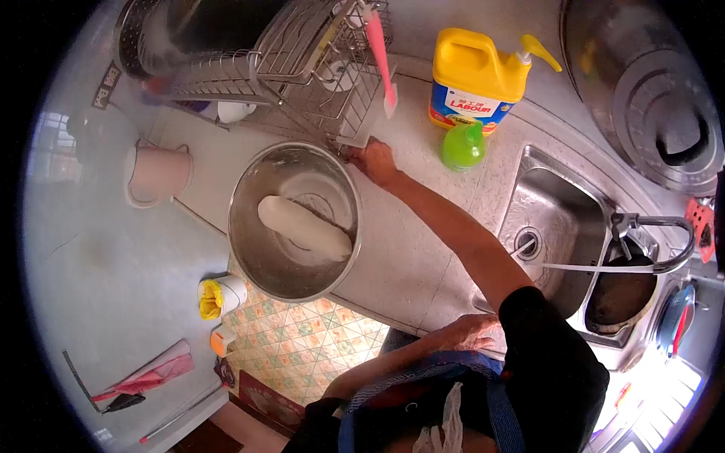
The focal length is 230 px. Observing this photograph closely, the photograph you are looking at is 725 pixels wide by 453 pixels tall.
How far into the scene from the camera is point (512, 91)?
263 millimetres

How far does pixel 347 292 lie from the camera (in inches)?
19.38

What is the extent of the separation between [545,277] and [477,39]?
72.1 cm

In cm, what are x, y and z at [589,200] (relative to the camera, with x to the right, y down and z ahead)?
(70.6, -8.0, 53.9)

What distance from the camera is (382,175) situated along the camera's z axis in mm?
408

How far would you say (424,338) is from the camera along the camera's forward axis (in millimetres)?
353

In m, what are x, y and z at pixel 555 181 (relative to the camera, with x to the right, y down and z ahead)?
(0.568, -0.140, 0.581)

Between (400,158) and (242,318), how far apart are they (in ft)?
5.747

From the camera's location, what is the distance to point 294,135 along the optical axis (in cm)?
46.5

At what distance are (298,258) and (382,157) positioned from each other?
0.991 ft

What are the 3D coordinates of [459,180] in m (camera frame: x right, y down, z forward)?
(0.168, -0.091, 0.461)

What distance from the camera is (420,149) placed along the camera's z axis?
1.547ft

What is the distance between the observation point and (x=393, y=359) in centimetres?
34.8

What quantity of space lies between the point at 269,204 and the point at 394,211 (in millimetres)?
278

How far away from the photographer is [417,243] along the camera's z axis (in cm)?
47.8

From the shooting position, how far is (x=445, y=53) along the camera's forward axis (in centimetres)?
24.6
